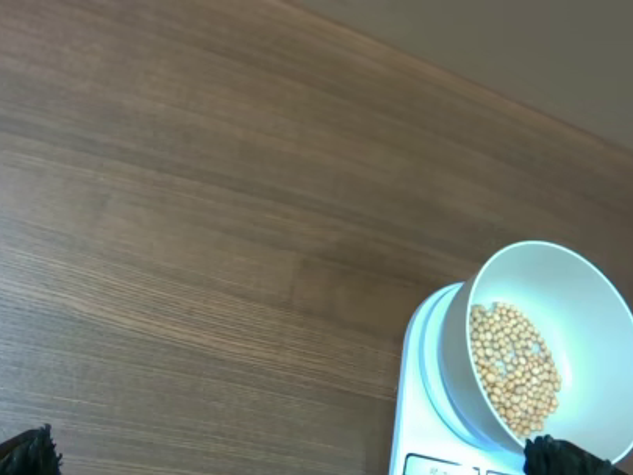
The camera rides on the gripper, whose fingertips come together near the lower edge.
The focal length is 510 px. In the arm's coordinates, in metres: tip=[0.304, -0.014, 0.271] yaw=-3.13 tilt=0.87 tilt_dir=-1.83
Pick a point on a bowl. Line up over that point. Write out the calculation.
Bowl: pixel (538, 275)
Where the gripper would land: (177, 473)
Offset right in the image ≈ 0.270 m
Offset up in the image ≈ 0.153 m
Image right, in the arm's axes = (cos(yaw), sin(yaw)) = (cos(-3.13), sin(-3.13)) = (-1.000, -0.012)
Image up, in the arm's axes = (-sin(yaw), cos(yaw)) = (0.012, -1.000)
Move = offset right * image right + offset up * image up = 0.270 * (-1.000, -0.012) + 0.153 * (0.012, -1.000) = (-0.268, -0.156) m
New position = tip + move = (0.304, -0.014) + (-0.268, -0.156) = (0.036, -0.170) m
Distance to move = sqrt((-0.268)^2 + (-0.156)^2) = 0.310 m
Lined up before moving (within 0.02 m)? 0.310 >= 0.02, so no
